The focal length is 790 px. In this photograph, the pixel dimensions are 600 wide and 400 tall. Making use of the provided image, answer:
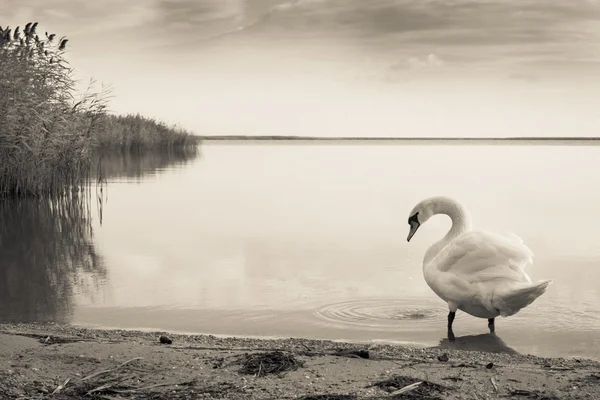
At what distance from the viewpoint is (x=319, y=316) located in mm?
8352

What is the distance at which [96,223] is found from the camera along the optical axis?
16.6 meters

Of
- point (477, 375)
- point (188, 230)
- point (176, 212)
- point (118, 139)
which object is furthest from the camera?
point (118, 139)

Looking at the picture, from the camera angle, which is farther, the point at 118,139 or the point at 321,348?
the point at 118,139

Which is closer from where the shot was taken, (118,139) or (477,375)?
(477,375)

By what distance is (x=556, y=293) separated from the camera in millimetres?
9500

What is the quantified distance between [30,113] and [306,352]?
46.6 feet

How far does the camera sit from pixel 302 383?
16.9 feet

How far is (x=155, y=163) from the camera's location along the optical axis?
41.1 meters

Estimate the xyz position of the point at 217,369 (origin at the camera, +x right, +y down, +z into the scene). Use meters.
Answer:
(-0.57, 1.17, 5.45)

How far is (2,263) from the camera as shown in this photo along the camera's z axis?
11914mm

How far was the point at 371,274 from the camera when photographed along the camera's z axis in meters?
10.8

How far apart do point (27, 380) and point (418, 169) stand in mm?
37416

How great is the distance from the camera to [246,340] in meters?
7.03

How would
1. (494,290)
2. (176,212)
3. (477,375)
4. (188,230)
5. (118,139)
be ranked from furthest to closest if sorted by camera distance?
(118,139) → (176,212) → (188,230) → (494,290) → (477,375)

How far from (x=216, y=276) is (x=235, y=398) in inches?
232

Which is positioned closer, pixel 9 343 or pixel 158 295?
pixel 9 343

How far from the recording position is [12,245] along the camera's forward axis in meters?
13.7

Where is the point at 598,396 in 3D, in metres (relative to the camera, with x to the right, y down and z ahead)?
(1.88, 1.24, 4.98)

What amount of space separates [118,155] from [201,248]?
119 ft

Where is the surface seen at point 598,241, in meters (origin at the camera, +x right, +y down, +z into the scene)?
(5.57, 0.77, 14.73)

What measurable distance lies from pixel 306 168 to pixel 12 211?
2554 centimetres

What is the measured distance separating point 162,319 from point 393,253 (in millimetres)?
5463
